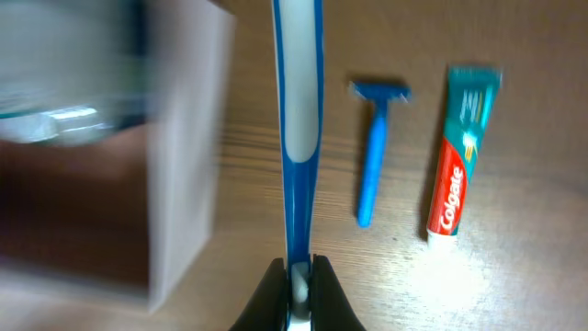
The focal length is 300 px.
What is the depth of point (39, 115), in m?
0.139
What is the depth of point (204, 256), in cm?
28.2
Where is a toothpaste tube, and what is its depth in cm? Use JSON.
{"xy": [474, 81], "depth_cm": 21.0}
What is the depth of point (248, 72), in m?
0.231
